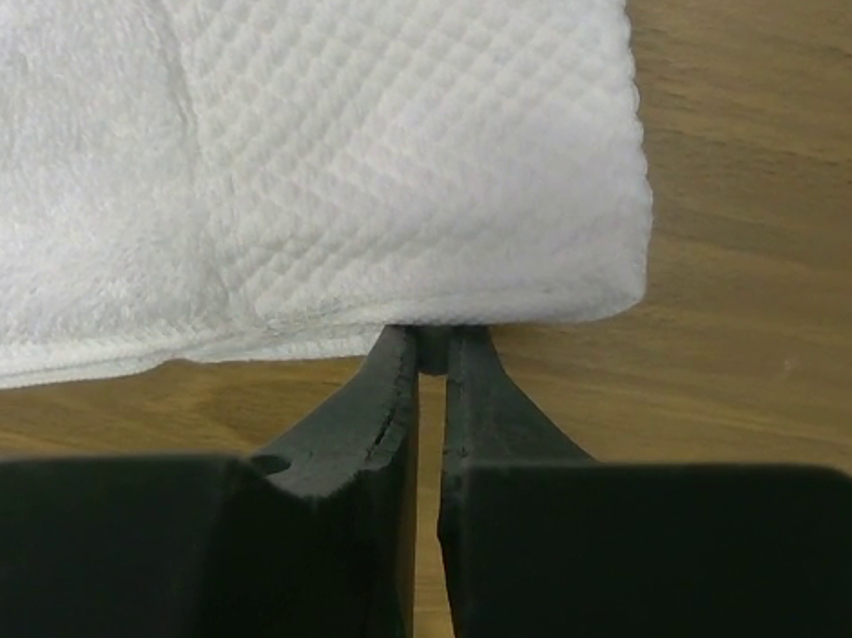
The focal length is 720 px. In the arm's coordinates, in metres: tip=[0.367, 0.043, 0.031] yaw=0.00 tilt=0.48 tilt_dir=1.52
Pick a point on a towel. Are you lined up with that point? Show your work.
Towel: at (336, 67)
Going straight down, the gripper lands at: (440, 327)
Gap right in the image ≈ -0.015 m
Gap up in the image ≈ 0.056 m
Image right, in the arm's axes = (cos(yaw), sin(yaw)) = (cos(0.00), sin(0.00)) = (1.000, 0.000)
Image up, in the arm's axes = (-sin(yaw), cos(yaw)) = (0.000, 1.000)
Move = gap right × image right + gap up × image up = -0.015 × (1.000, 0.000) + 0.056 × (0.000, 1.000) = (-0.015, 0.056) m
New position = tip + move = (0.367, 0.043) + (-0.015, 0.056) = (0.352, 0.099) m
Length of the move = √((-0.015)² + 0.056²) = 0.058 m
Lined up (within 0.02 m)? 0.058 ≥ 0.02, so no
